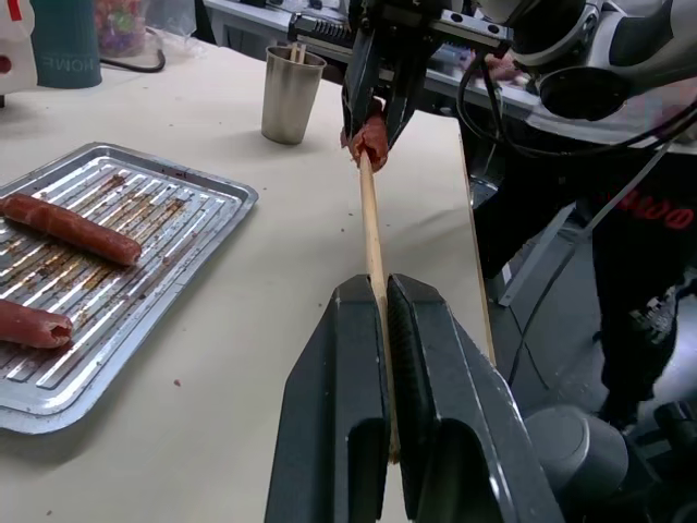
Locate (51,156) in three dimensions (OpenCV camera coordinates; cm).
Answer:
(-22.4, -8.5, 32.7)

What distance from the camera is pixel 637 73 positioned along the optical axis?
284 mm

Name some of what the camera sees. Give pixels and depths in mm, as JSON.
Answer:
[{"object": "cup", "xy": [291, 95], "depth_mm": 433}]

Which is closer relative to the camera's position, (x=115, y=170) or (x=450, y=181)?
(x=115, y=170)

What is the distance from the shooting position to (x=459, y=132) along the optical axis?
681mm

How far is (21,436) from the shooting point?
16.2 centimetres

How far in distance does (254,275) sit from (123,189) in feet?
0.412

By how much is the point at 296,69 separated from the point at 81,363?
0.337 meters

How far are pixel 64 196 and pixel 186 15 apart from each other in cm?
45.2

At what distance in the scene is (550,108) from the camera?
1.082ft

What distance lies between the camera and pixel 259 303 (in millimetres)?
255

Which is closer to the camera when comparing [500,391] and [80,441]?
[500,391]

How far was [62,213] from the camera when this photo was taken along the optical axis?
9.90 inches

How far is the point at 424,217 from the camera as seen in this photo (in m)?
0.405

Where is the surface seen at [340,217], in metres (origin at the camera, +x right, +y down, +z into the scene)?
(-0.003, -0.041, 0.360)

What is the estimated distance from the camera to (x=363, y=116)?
0.198 metres

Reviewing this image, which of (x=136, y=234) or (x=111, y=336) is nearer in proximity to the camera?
(x=111, y=336)

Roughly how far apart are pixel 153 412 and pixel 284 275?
0.401ft
